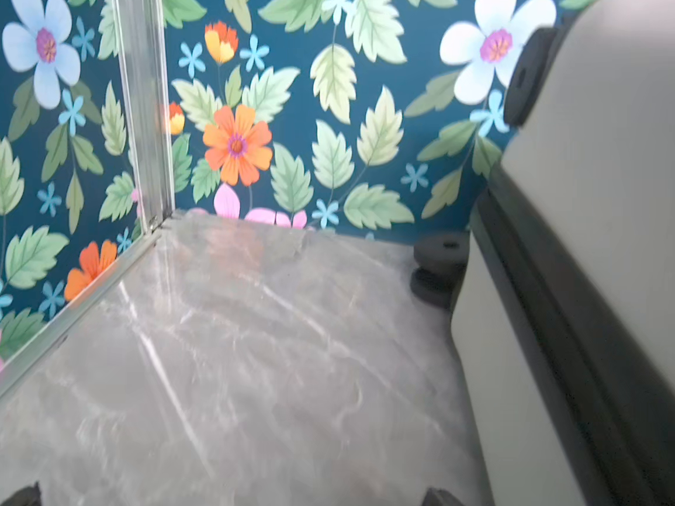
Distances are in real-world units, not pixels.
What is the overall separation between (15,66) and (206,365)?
273 millimetres

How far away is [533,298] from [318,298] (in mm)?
193

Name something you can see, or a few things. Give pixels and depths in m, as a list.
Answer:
- luggage (667, 179): 0.155 m

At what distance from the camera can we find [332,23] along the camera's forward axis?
16.65 inches

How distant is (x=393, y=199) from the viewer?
490 mm

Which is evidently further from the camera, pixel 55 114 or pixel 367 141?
pixel 367 141

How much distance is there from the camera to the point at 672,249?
0.474ft

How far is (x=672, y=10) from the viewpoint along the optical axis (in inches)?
7.27

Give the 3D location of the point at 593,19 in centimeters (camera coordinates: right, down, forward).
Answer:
(11.3, -10.0, 23.2)

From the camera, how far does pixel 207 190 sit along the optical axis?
50.0 cm

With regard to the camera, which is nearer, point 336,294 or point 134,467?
point 134,467

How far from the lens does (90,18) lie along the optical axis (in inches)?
13.83

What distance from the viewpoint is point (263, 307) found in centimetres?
33.6

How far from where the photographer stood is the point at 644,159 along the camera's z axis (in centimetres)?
16.8

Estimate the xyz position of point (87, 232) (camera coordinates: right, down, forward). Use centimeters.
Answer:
(-27.8, -2.3, 38.9)

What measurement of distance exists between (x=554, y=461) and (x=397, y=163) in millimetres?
351

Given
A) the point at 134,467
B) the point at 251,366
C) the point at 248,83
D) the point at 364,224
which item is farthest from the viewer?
the point at 364,224

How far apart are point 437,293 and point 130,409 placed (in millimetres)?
271
